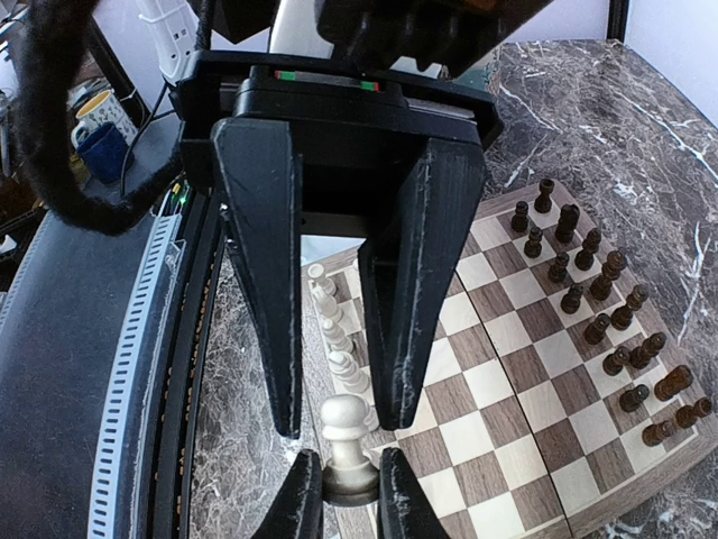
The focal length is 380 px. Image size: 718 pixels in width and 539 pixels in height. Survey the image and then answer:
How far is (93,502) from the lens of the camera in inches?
10.83

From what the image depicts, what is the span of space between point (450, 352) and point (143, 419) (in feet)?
0.949

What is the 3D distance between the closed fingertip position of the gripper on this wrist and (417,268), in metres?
0.055

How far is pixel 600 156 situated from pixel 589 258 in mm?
195

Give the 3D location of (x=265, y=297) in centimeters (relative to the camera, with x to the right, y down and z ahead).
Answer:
(-1.9, 0.6, 8.6)

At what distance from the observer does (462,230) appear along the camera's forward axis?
3.91 inches

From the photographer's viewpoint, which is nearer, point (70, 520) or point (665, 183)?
point (70, 520)

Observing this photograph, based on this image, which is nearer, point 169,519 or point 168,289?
point 169,519

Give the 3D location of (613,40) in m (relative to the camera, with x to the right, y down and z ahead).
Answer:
(0.513, -0.444, 0.532)

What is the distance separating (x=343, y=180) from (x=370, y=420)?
0.181m

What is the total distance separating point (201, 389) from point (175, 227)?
0.236 m

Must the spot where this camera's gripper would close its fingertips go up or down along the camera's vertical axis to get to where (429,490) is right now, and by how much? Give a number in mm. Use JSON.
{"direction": "down", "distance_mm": 92}

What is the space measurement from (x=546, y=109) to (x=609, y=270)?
1.017 feet

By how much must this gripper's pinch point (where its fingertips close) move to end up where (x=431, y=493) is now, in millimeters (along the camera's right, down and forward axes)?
(54, 94, 125)

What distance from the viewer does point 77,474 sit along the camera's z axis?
29.6 cm

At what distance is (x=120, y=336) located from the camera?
386mm

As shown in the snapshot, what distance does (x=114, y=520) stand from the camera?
262 mm

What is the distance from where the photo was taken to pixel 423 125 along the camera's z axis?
0.326 feet

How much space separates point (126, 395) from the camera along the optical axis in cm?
34.0

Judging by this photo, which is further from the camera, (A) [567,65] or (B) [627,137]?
(A) [567,65]

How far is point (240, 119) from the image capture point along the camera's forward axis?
0.086 meters

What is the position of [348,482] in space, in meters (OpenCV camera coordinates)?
(0.000, 0.049, 0.080)

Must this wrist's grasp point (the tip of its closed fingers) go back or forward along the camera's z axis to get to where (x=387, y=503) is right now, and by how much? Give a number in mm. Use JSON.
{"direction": "back", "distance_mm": 26}

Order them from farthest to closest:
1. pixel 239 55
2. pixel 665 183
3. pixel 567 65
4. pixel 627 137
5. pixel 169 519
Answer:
pixel 567 65 → pixel 627 137 → pixel 665 183 → pixel 169 519 → pixel 239 55

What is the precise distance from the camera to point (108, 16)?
0.526 metres

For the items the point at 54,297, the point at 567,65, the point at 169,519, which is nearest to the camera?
the point at 169,519

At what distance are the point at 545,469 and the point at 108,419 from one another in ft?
1.312
